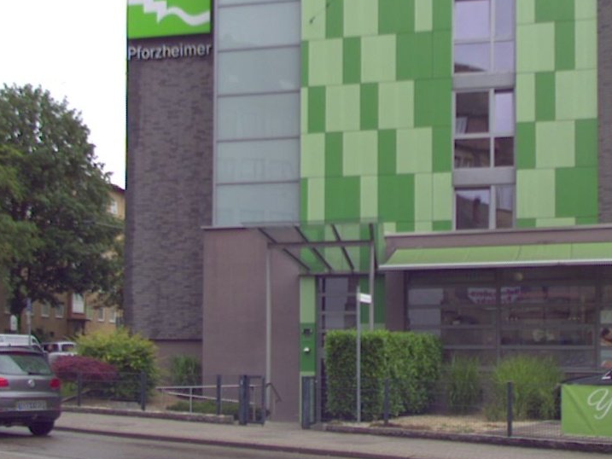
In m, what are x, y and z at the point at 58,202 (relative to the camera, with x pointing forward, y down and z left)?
(62.17, -1.83, 17.89)

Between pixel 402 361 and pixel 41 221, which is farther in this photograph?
pixel 41 221

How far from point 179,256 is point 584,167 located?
1242cm

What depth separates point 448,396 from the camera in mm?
18876

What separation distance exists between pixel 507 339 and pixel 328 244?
5572mm

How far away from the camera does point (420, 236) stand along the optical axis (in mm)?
21341

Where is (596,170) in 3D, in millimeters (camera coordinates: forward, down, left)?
(22901, -1510, -7703)

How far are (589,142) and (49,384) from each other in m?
15.4

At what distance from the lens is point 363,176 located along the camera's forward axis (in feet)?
79.4

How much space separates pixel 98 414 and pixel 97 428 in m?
2.45

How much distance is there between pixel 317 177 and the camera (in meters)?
24.5

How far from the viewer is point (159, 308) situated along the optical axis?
2717cm

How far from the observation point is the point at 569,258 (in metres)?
19.0

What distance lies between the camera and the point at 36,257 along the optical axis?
61.2 meters

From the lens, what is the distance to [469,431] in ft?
51.3

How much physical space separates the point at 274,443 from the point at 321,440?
91cm

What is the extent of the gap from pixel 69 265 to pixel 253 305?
4141 centimetres

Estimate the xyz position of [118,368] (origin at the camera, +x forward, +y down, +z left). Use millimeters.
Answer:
(23718, 3792, 5277)

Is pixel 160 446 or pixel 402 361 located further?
pixel 402 361

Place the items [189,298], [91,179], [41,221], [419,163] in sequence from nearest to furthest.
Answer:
1. [419,163]
2. [189,298]
3. [41,221]
4. [91,179]

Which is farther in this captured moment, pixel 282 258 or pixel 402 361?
pixel 282 258

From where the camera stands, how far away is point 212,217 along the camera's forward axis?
2524cm

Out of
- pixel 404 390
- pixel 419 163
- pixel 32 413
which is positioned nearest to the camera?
pixel 32 413
